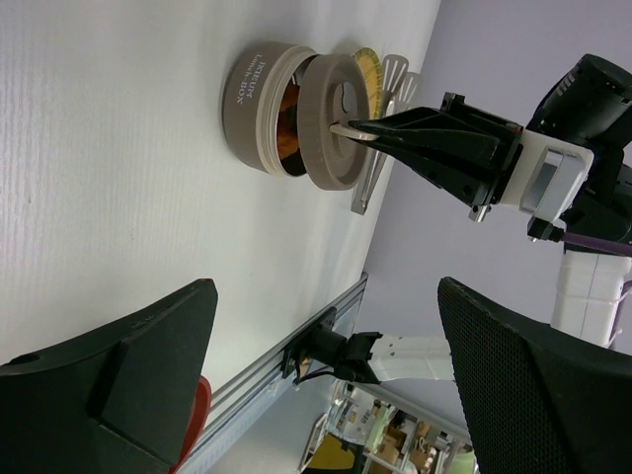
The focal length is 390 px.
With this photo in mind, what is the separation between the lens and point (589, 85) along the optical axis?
301 millimetres

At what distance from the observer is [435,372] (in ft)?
1.929

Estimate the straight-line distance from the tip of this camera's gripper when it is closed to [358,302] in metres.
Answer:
0.877

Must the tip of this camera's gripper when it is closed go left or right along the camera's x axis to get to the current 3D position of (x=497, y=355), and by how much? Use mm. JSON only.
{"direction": "right", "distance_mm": 43}

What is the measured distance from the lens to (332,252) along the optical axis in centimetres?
69.6

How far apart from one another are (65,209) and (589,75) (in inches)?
15.22

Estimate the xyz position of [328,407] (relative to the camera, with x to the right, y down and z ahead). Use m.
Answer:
(0.021, 0.490, 1.109)

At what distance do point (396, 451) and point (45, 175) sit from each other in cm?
460.0

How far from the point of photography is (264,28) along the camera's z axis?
330mm

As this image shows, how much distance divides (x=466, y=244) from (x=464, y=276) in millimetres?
75

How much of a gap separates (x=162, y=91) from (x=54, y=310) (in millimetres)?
161

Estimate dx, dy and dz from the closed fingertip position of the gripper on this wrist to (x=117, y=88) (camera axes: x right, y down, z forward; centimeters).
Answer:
(-12.5, -11.0, 8.4)

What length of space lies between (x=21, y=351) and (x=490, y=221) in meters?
0.835

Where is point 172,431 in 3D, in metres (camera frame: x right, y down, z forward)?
(-0.042, 0.055, 0.109)

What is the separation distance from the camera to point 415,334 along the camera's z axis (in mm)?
977

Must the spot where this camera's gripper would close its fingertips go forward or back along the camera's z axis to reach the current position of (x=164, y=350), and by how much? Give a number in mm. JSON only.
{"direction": "back", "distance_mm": 45}

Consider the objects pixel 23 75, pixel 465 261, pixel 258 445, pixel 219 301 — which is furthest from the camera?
pixel 465 261

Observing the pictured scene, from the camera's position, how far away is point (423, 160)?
31.5 cm

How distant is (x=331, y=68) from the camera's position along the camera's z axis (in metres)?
0.294

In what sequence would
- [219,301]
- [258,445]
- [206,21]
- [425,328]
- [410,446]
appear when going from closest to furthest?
[206,21] → [219,301] → [258,445] → [425,328] → [410,446]

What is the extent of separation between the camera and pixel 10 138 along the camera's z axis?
19.2 centimetres

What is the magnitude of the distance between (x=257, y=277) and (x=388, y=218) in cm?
53.9

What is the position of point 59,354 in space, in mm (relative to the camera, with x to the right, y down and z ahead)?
(-53, 24, 77)

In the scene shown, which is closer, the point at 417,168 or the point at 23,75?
the point at 23,75

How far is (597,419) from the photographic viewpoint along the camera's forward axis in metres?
0.061

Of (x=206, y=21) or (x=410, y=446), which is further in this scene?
(x=410, y=446)

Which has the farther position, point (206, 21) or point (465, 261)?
point (465, 261)
